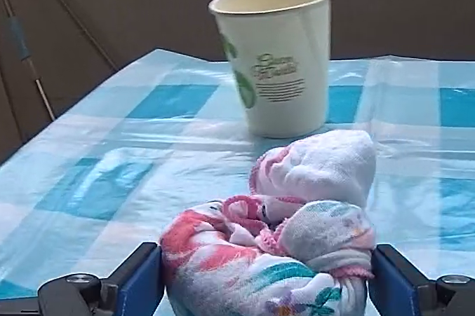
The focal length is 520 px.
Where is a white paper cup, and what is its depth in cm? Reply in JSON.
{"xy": [273, 27], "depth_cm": 27.2}
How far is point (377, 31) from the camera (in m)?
0.907
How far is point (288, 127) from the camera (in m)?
0.304
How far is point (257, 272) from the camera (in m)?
0.111
